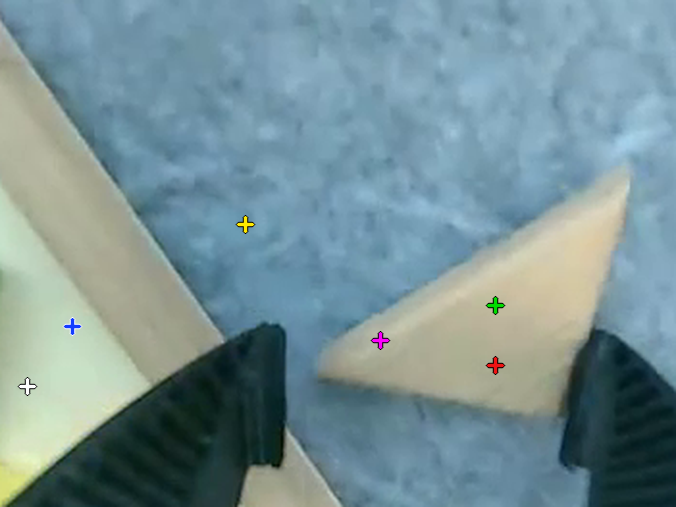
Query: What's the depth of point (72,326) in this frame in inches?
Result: Roughly 5.1 inches
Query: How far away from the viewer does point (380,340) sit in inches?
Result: Roughly 4.6 inches
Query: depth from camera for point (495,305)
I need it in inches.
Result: Roughly 4.4 inches
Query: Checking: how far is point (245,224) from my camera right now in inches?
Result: Roughly 4.8 inches
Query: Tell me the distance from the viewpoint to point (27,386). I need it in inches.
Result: Roughly 5.3 inches
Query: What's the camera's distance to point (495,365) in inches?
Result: Roughly 4.6 inches
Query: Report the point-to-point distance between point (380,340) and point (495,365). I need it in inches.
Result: Roughly 0.6 inches
